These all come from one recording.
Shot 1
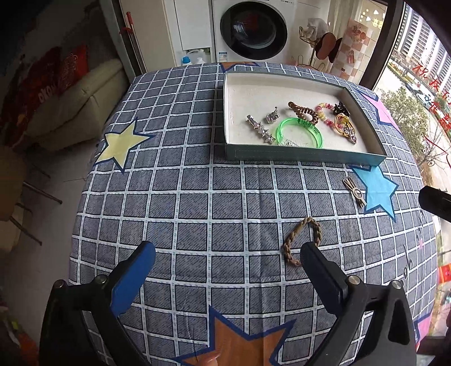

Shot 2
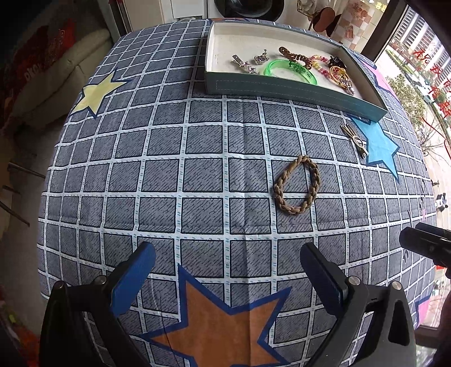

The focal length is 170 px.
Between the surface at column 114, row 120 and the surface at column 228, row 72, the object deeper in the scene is the surface at column 114, row 120.
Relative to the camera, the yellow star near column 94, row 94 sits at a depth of 19.7 cm.
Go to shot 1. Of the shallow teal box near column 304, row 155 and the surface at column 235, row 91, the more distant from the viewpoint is the surface at column 235, row 91.
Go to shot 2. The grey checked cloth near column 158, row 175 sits 16.3 cm from the camera.
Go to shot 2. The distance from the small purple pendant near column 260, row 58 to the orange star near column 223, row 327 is 34.8 cm.
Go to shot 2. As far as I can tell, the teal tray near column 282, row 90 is 18.0 cm from the camera.
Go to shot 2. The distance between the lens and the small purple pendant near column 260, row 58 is 20.8 cm.
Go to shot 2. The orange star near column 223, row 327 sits 12.7 cm from the camera.
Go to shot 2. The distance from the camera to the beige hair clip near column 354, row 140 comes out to 18.3 cm.
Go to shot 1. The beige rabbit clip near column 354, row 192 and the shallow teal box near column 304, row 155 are 10.2 cm apart.
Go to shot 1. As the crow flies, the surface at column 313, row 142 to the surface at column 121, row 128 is 36.4 cm.
